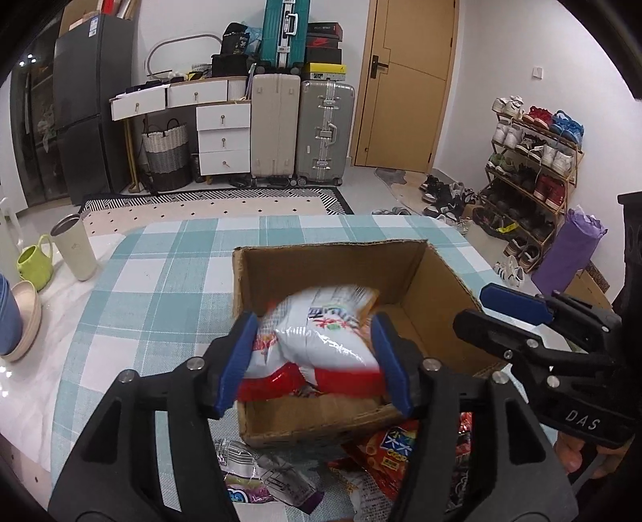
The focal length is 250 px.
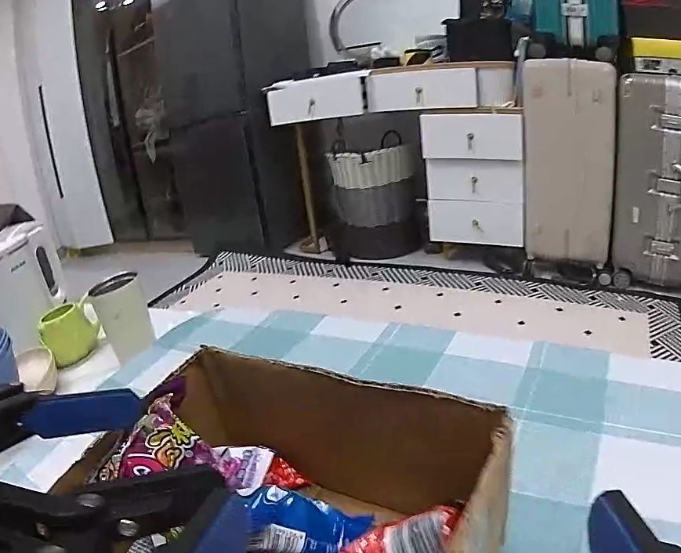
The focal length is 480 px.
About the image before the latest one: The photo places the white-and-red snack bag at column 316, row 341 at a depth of 0.4 ft.
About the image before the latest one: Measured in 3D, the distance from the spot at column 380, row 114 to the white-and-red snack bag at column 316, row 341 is 10.7 ft.
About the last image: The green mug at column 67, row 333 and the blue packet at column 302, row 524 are 2.5 ft apart.
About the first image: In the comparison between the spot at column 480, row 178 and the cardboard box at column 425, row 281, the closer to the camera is the cardboard box at column 425, row 281.
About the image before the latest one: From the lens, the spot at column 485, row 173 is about 7.5 ft away.
